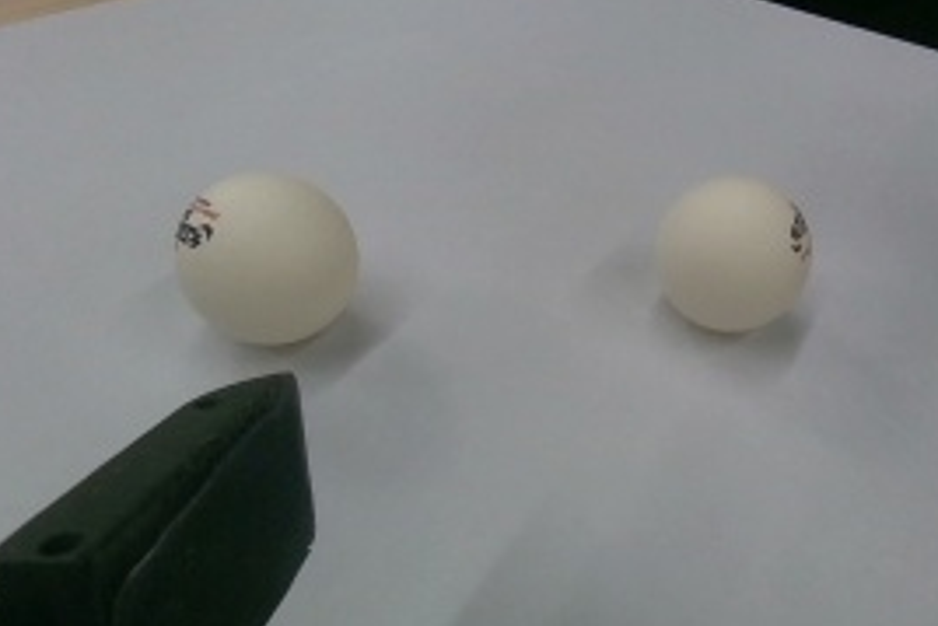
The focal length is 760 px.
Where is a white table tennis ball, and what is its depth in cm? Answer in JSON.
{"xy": [267, 243], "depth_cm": 16.1}
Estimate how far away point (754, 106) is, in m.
0.310
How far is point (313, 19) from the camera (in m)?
0.325
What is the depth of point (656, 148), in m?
0.276
